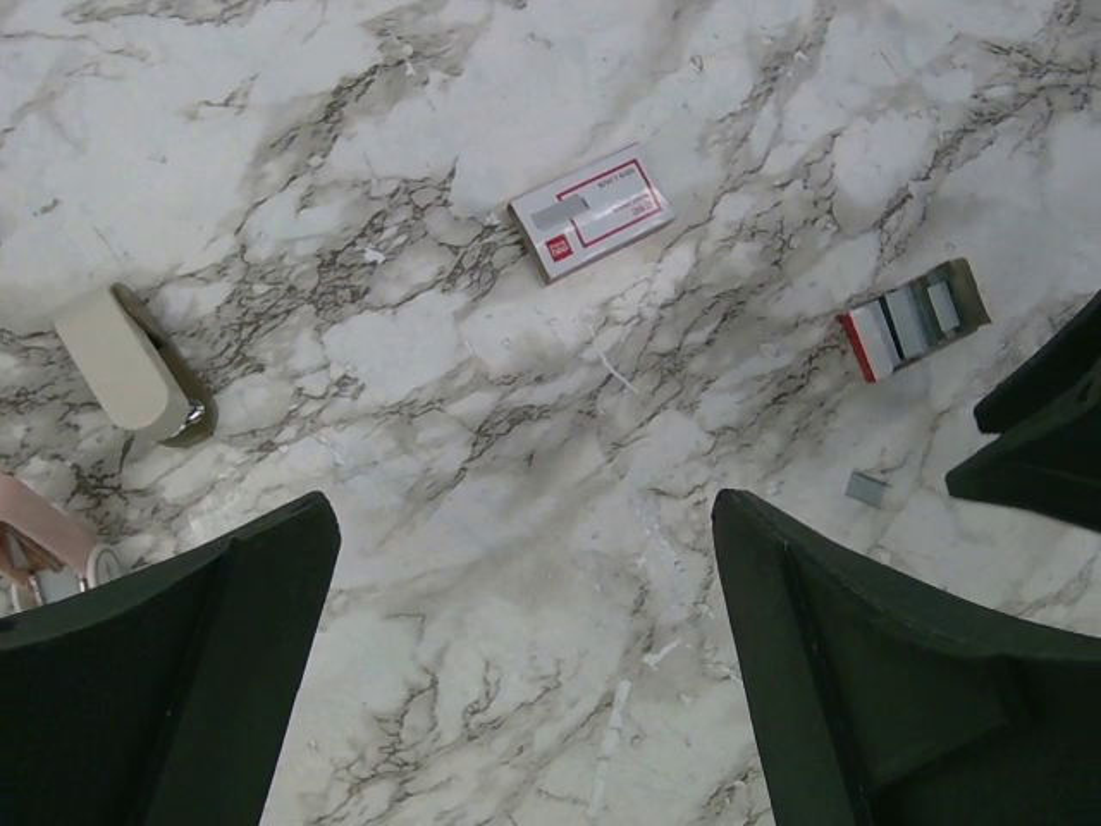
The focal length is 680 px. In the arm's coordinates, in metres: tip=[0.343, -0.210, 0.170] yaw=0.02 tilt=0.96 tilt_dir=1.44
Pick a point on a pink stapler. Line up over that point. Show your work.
Pink stapler: pixel (52, 560)
Going straight down, the gripper lands at: (465, 489)
Error right in the image ≈ -0.152 m
Error up in the image ≈ -0.024 m
Image right, in the arm's axes = (cos(yaw), sin(yaw)) = (cos(0.02), sin(0.02)) = (1.000, 0.020)
Image up, in the arm's axes = (-sin(yaw), cos(yaw)) = (-0.020, 1.000)
Move = error right × image right + error up × image up = -0.152 × (1.000, 0.020) + (-0.024) × (-0.020, 1.000) = (-0.152, -0.027) m
Goal = tip + move = (0.343, -0.210) + (-0.152, -0.027) = (0.191, -0.237) m
Length of the move = √((-0.152)² + (-0.027)²) = 0.154 m
Lined up before moving (within 0.02 m)? 0.154 ≥ 0.02, so no
